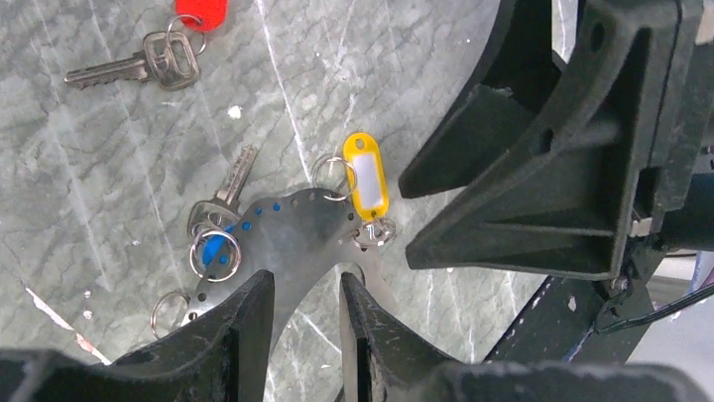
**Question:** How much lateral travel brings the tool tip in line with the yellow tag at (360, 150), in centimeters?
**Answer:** right by 2.6 centimeters

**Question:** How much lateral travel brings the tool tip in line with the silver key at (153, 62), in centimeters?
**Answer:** left by 6.9 centimeters

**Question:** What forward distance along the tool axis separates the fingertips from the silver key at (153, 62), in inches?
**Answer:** about 3.6 inches

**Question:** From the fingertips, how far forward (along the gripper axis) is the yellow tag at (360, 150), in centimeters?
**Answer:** about 10.2 centimeters

